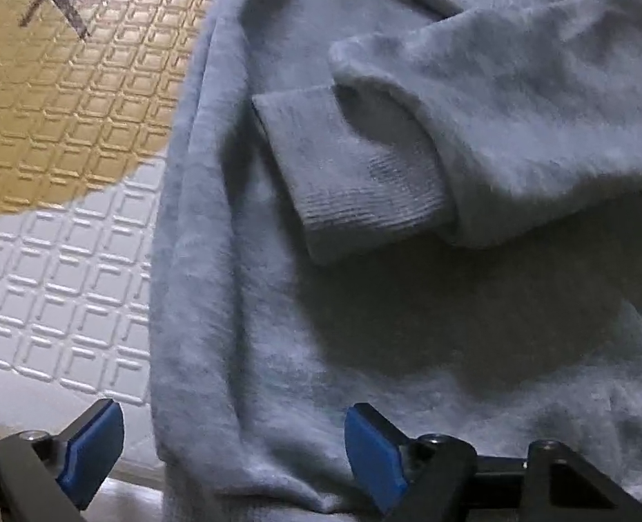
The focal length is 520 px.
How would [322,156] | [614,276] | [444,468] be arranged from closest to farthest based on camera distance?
[444,468] → [322,156] → [614,276]

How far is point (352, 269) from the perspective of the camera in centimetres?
19.2

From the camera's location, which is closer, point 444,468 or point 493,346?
point 444,468

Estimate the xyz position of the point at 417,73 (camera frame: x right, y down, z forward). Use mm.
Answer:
(47, -87, 229)

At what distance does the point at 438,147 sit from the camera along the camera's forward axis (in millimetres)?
170

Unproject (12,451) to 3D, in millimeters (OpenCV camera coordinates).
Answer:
(-55, 35, 78)

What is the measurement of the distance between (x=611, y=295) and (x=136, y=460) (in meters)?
0.216

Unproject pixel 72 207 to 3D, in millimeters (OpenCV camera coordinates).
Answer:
(-96, -22, 186)

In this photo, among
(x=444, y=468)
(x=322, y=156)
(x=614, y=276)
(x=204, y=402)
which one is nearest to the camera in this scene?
(x=444, y=468)

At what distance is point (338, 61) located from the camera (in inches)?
7.78

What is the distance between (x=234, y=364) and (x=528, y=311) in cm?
12.3

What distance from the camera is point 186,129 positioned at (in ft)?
0.646

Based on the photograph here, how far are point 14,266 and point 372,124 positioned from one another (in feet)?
0.474

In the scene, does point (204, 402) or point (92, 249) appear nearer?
point (204, 402)

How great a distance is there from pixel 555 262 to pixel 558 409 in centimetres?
6.5

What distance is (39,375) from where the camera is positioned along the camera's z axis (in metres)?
0.156

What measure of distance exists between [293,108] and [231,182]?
1.54 inches

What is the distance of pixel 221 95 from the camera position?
200mm

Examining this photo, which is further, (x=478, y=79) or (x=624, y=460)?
(x=478, y=79)

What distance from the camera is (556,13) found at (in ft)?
1.000

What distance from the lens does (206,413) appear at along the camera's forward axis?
14.7 centimetres

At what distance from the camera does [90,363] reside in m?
0.162
